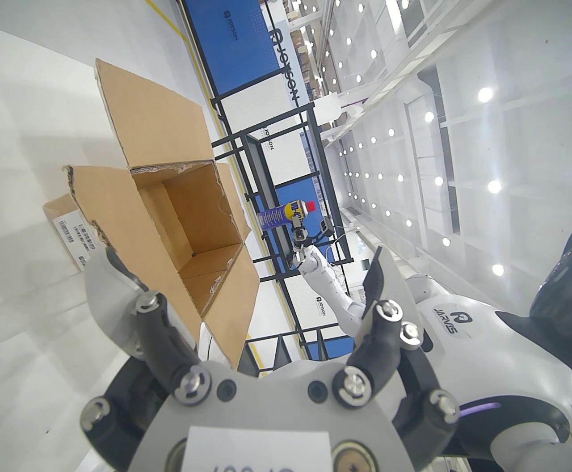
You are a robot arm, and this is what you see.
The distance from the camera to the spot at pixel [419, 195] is 4.65 m.
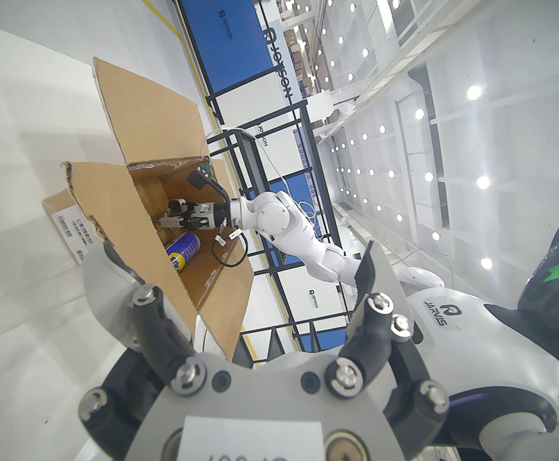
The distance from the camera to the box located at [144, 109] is 0.29 m.
